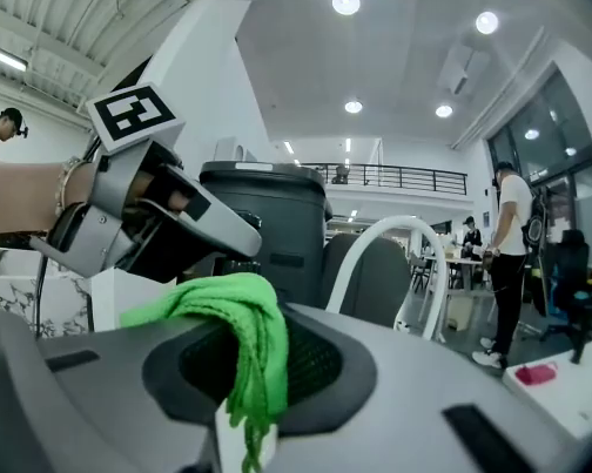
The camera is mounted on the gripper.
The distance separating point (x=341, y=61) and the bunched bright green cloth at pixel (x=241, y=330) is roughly 517 cm.
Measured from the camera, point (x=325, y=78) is 353 cm away.
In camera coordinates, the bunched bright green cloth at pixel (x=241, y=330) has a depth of 8 cm.
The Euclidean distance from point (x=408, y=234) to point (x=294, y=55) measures 628 cm.
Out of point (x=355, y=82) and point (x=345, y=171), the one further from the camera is point (x=345, y=171).
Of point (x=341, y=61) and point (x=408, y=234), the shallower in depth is point (x=341, y=61).
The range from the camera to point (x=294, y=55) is 294 cm.
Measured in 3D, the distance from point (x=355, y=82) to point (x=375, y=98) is 76 cm.
